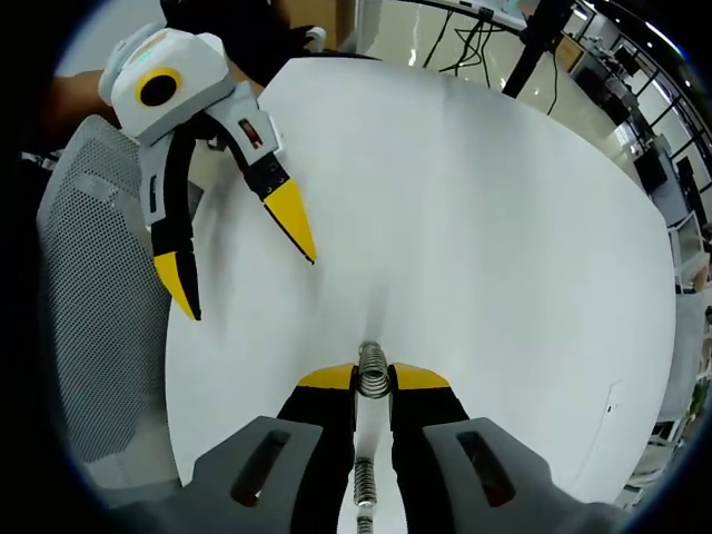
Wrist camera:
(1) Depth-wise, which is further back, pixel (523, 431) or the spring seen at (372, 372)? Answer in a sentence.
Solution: Of pixel (523, 431) and the spring seen at (372, 372), the more distant from the viewpoint is pixel (523, 431).
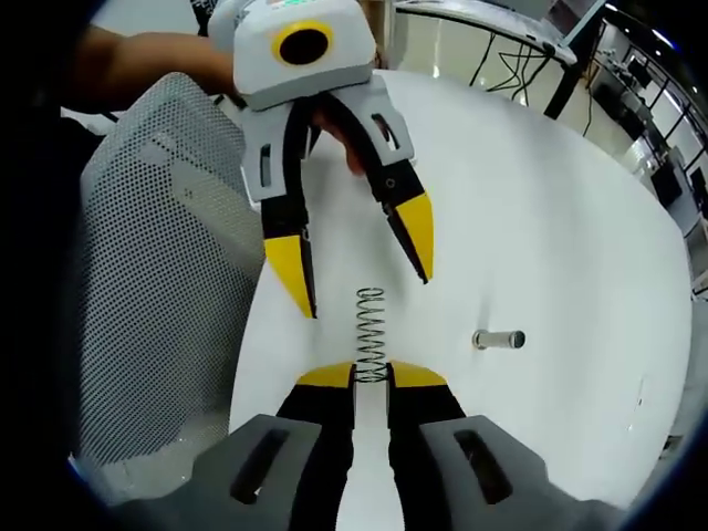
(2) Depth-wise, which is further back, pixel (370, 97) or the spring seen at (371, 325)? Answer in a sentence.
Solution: Of pixel (370, 97) and the spring seen at (371, 325), the more distant from the viewpoint is the spring seen at (371, 325).
